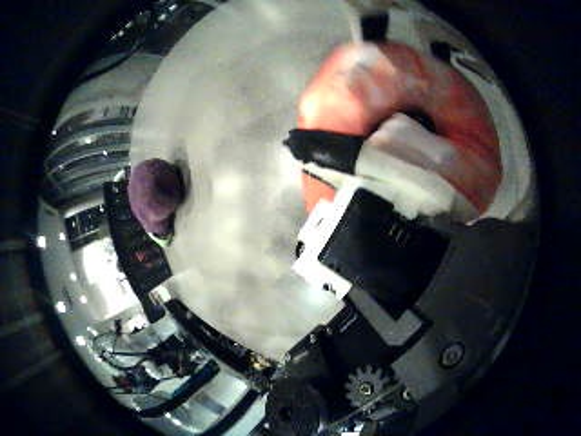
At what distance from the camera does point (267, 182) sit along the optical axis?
0.107m

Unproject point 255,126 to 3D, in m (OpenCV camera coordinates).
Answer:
(-0.027, -0.073, 0.100)

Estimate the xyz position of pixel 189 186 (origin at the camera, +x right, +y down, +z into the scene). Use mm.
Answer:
(-131, -38, 156)

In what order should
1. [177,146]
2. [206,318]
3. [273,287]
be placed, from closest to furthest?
[273,287] < [177,146] < [206,318]

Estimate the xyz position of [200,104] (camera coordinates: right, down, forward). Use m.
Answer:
(-0.108, -0.137, 0.120)

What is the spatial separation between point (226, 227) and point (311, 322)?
141 millimetres

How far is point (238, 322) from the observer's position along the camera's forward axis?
197 mm

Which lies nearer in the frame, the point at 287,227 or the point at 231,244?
the point at 287,227

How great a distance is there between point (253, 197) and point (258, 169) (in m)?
0.024

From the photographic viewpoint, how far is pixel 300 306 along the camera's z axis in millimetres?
125

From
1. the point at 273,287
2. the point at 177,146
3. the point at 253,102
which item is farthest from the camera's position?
the point at 177,146

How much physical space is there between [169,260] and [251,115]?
15.89 inches

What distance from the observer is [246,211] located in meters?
0.123

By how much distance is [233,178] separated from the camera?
121 mm

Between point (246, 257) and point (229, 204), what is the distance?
0.188 feet

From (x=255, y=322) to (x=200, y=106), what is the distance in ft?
1.013

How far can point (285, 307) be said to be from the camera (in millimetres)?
134

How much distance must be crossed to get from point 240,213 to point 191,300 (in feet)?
1.232

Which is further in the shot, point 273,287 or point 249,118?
point 273,287

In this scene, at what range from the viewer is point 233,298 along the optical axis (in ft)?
0.577

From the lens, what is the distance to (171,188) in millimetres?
134

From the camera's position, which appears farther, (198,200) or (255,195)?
(198,200)

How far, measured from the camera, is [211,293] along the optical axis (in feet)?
0.678
